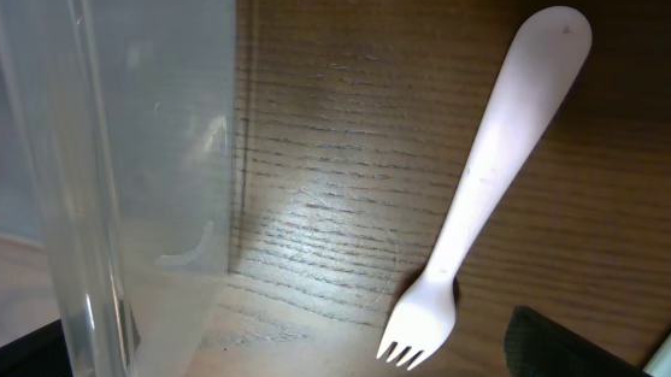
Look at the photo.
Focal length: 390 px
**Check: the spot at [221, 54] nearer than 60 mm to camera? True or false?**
False.

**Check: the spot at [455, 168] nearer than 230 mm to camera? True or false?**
True.

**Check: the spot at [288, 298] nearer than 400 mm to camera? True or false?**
True.

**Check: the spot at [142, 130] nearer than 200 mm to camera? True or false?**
True.

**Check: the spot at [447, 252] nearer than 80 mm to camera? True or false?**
False.

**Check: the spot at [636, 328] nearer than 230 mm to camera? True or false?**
True.

